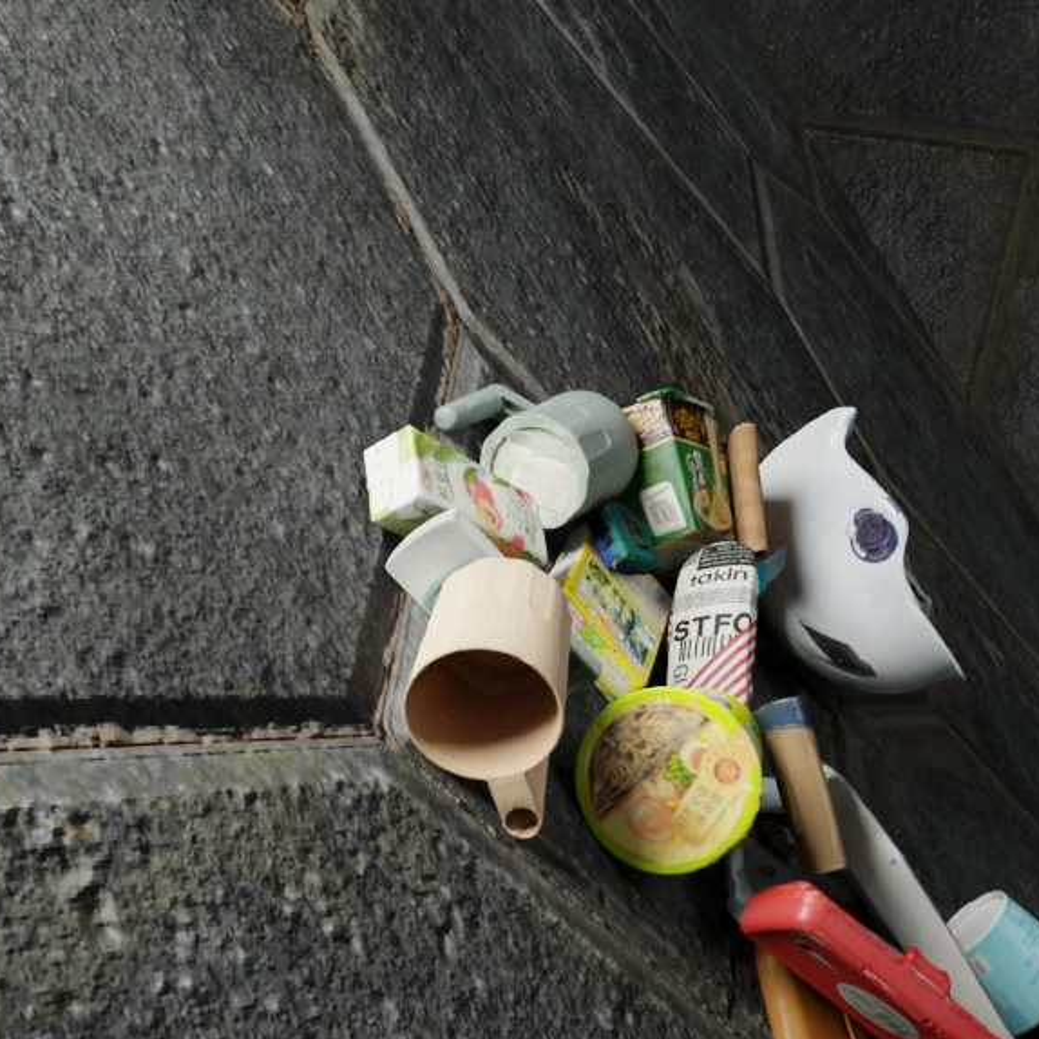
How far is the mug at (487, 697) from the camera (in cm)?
91.5
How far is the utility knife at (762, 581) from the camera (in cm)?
127.7
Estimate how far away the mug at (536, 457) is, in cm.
114.5
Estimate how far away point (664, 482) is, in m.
1.187
